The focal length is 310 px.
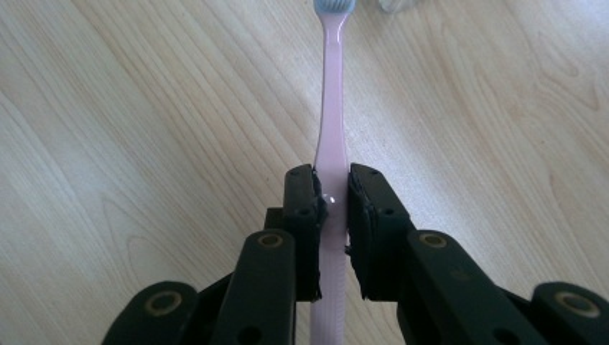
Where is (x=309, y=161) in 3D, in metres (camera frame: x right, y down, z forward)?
(0.003, -0.006, 0.193)

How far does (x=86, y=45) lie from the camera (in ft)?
0.629

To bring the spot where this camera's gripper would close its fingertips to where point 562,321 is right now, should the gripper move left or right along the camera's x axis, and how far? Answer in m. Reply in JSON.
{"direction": "right", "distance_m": 0.035}

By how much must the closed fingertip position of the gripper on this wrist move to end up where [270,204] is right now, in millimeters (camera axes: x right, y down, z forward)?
(-29, 14, 80)

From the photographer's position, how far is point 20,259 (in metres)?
0.189

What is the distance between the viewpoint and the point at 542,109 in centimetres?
19.7

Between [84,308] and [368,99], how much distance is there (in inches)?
8.52

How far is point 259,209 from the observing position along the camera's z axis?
192 mm

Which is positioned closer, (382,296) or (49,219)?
(382,296)

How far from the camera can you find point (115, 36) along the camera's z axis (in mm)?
192

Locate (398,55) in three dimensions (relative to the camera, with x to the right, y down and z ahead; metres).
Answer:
(0.059, -0.073, 0.195)

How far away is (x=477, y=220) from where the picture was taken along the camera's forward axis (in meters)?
0.195

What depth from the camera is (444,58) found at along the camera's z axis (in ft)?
0.643

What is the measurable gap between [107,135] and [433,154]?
0.202 meters

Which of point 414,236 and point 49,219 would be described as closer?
point 414,236

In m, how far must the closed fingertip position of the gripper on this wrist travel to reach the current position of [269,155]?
0.087

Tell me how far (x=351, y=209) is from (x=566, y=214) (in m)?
0.184

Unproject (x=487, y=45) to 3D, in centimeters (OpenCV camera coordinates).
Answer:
(11.7, -8.1, 19.7)

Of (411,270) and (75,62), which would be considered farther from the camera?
(75,62)

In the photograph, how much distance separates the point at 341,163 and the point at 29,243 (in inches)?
8.06

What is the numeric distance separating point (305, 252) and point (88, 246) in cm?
17.5

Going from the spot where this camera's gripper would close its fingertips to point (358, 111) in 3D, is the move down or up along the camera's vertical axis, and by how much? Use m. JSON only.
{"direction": "up", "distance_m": 0.044}

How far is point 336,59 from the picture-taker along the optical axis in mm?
104

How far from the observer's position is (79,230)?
0.189m

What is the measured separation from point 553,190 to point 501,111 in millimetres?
60
